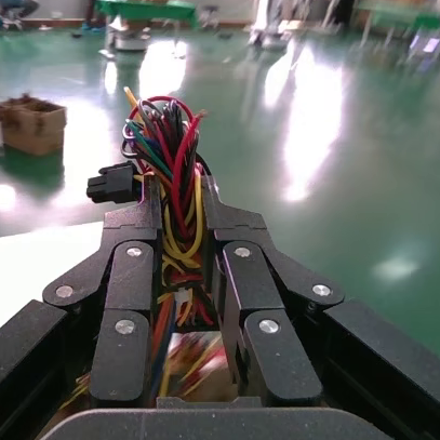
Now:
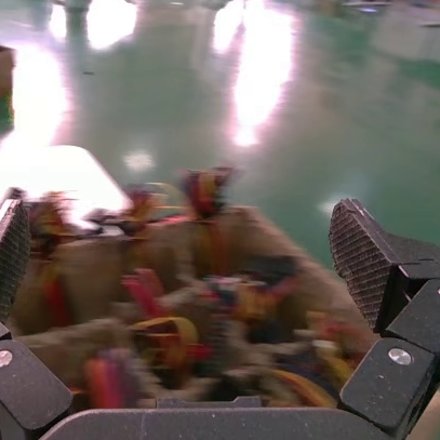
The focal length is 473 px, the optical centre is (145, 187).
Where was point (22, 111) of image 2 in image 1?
[70, 168]
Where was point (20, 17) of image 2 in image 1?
[73, 74]
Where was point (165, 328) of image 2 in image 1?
out of view
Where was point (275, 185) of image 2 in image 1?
[330, 252]
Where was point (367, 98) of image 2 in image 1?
[428, 159]
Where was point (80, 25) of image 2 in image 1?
[132, 81]
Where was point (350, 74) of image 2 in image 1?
[409, 132]
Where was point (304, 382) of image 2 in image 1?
out of view
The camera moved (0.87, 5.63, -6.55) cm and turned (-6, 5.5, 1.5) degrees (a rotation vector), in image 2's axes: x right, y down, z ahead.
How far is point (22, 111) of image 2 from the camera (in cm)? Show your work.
Match in image 1: (70, 168)
Lens distortion: small
Without the rotation = (70, 168) rotated by (6, -5.5, -1.5) degrees = (20, 120)
Disparity in y = 120 - 111 = 9 px, too small to triangulate
Depth ~ 275.7 cm
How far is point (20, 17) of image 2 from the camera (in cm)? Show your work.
Match in image 1: (73, 74)
Lens distortion: small
Without the rotation = (73, 74) rotated by (6, -5.5, -1.5) degrees = (19, 20)
Disparity in y = 20 - 17 = 3 px, too small to triangulate
Depth ~ 435.1 cm
